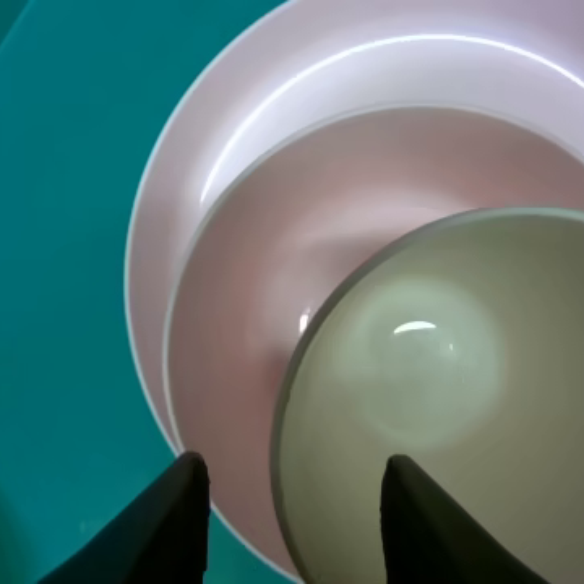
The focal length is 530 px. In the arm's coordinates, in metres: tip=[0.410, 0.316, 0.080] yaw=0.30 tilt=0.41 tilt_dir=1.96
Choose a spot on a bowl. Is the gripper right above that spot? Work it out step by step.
Bowl: at (526, 356)
Going straight down, the gripper lands at: (303, 388)
Offset right in the picture ≈ 0.062 m
Offset up in the picture ≈ 0.017 m
Picture right, in the arm's axes = (cos(yaw), sin(yaw)) = (cos(0.30), sin(0.30)) = (0.955, 0.296)
Picture up, in the arm's axes = (-sin(yaw), cos(yaw)) = (-0.296, 0.955)
Move = offset right * picture right + offset up * picture up = 0.062 * (0.955, 0.296) + 0.017 * (-0.296, 0.955) = (0.054, 0.035) m
New position = tip + move = (0.410, 0.316) + (0.054, 0.035) = (0.464, 0.351) m
Distance to move = sqrt(0.054^2 + 0.035^2) = 0.064 m
Lined up (within 0.02 m)? 0.064 >= 0.02, so no
